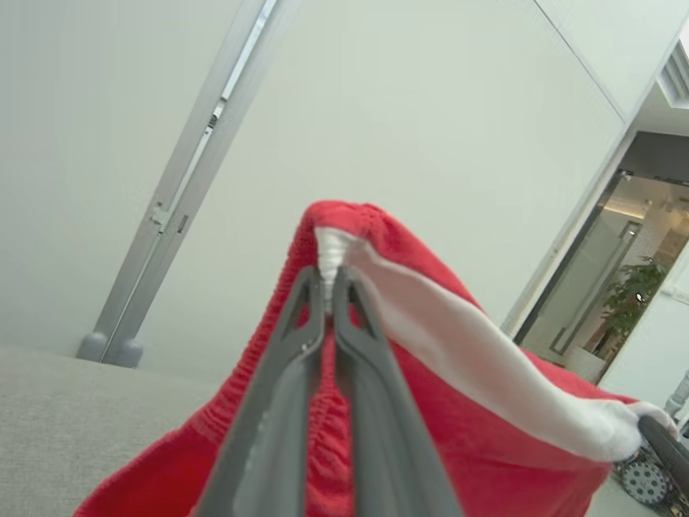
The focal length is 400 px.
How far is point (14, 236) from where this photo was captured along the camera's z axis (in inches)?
22.71

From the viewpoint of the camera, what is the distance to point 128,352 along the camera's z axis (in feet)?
2.37

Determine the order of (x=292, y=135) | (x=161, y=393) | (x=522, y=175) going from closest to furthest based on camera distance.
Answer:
1. (x=161, y=393)
2. (x=292, y=135)
3. (x=522, y=175)

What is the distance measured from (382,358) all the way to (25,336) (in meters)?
0.79

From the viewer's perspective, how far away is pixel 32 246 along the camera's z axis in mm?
593

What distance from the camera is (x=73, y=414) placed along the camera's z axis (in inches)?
13.13

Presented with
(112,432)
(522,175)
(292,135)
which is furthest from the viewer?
(522,175)

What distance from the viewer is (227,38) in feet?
2.08

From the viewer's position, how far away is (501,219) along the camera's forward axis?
1.08 m

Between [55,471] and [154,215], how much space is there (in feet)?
1.55

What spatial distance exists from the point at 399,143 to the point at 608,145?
2.379ft

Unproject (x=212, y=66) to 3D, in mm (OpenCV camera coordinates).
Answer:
(-216, -317, 636)

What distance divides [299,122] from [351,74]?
137 mm

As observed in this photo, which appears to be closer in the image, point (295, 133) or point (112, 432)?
point (112, 432)

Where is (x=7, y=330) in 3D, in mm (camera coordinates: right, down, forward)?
(-563, 121, 613)

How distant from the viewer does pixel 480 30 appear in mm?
860

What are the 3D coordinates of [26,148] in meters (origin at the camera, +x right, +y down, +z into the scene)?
(-0.473, -0.165, 0.548)

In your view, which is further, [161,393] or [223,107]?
[223,107]

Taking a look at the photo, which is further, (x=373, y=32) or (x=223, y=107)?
(x=373, y=32)

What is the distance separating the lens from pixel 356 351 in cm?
7.9

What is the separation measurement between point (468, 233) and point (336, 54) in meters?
0.55

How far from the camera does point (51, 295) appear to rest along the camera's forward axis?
0.63 metres

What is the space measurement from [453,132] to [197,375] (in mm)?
772
